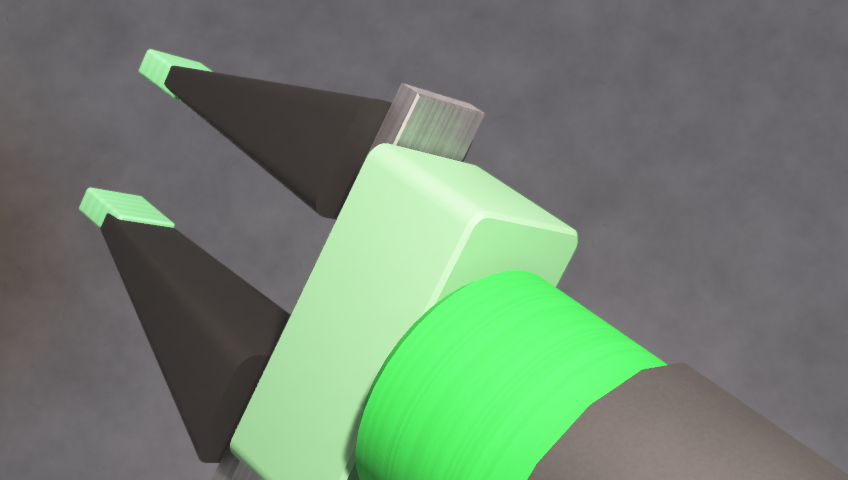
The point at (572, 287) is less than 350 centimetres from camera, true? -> yes
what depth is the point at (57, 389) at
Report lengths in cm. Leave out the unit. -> 144
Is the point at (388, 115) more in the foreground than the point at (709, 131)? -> yes
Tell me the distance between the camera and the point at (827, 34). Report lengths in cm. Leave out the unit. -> 155
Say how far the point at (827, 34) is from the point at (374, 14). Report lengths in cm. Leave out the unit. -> 48
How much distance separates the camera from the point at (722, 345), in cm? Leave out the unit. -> 145
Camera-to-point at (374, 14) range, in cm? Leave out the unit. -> 155
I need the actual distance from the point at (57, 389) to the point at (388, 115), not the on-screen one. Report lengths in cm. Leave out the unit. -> 120
